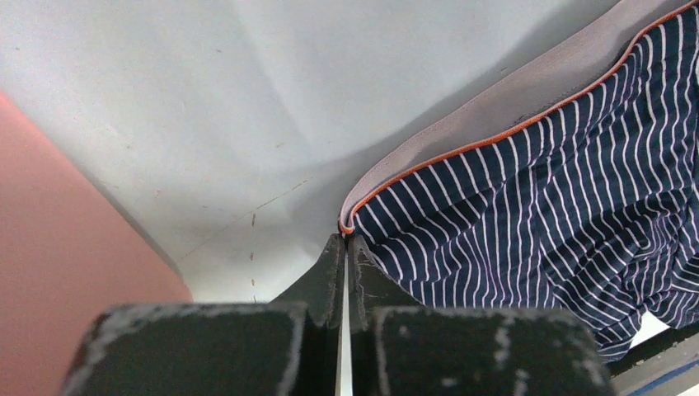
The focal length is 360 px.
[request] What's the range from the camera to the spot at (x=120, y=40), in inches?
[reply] about 4.3 inches
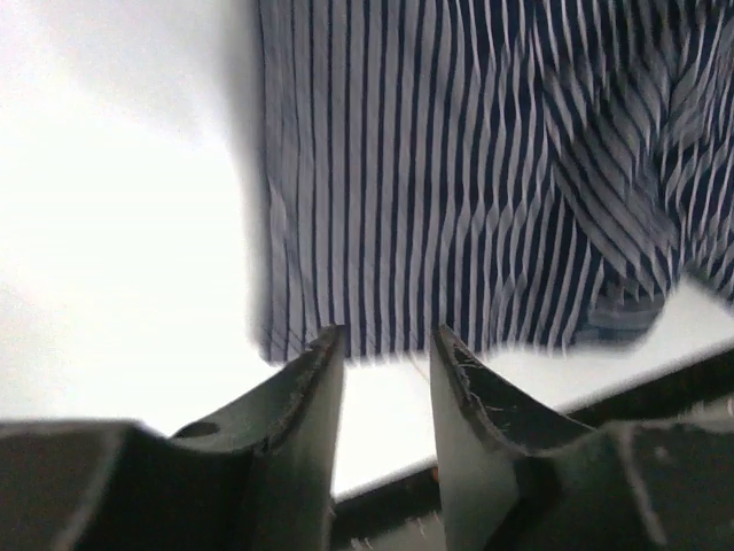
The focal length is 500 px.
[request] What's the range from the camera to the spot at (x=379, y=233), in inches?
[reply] about 7.9 inches
